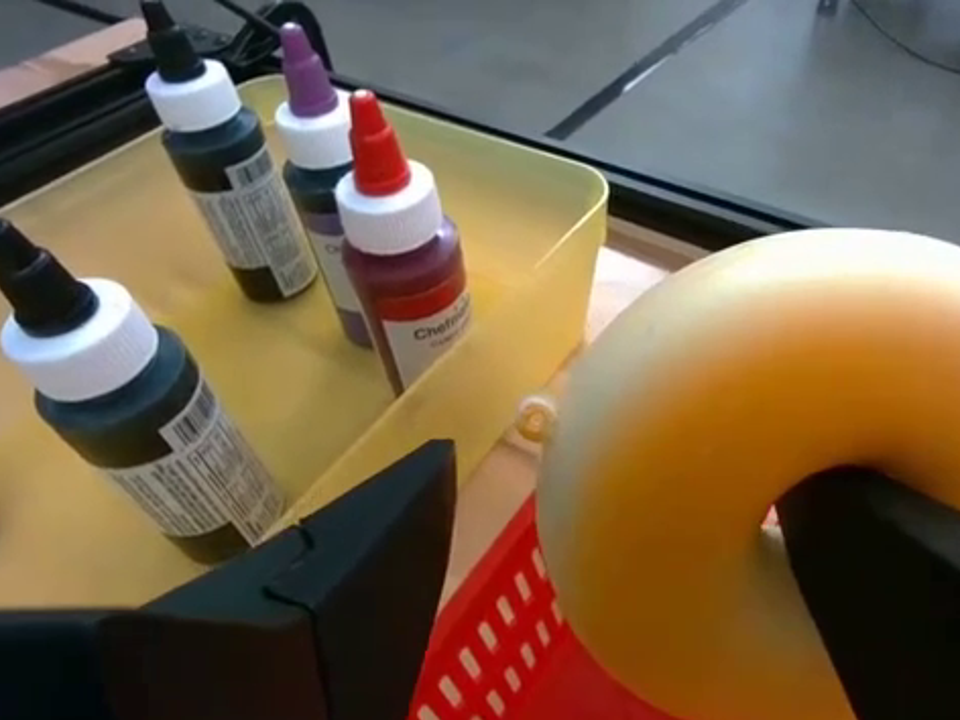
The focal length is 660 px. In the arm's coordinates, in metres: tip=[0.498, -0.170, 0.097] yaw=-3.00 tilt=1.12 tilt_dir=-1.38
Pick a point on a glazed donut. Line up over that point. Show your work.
Glazed donut: at (816, 407)
Going straight down, the gripper lands at: (634, 472)
Gap right in the image ~ 0.023 m
Gap up in the image ~ -0.009 m (as if seen from straight overhead; perspective puts the point's pixel above the landing spot)
Image right, in the arm's axes = (cos(yaw), sin(yaw)) = (cos(-3.00), sin(-3.00)) = (-0.990, -0.141)
Image up, in the arm's axes = (-sin(yaw), cos(yaw)) = (0.141, -0.990)
Move = gap right * image right + gap up * image up = 0.023 * (-0.990, -0.141) + (-0.009) * (0.141, -0.990) = (-0.024, 0.006) m
New position = tip + move = (0.498, -0.170) + (-0.024, 0.006) = (0.474, -0.164) m
Length of the move = sqrt((-0.024)**2 + 0.006**2) = 0.025 m
Already lined up (within 0.02 m)? 0.025 >= 0.02, so no
